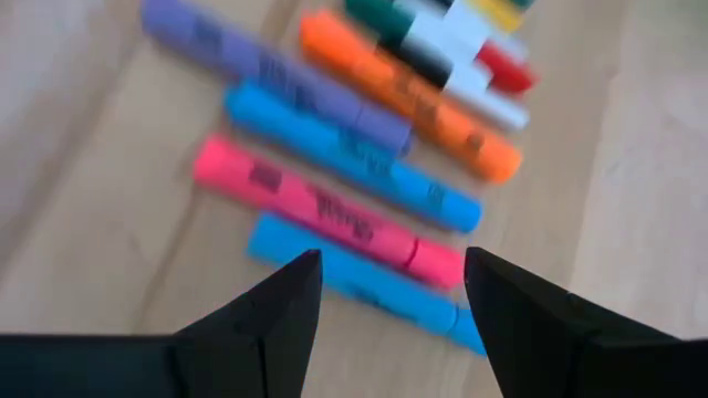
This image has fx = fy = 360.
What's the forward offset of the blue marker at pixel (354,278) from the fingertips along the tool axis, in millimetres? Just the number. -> 27
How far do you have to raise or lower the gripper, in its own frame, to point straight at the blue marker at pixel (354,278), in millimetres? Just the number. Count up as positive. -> -23
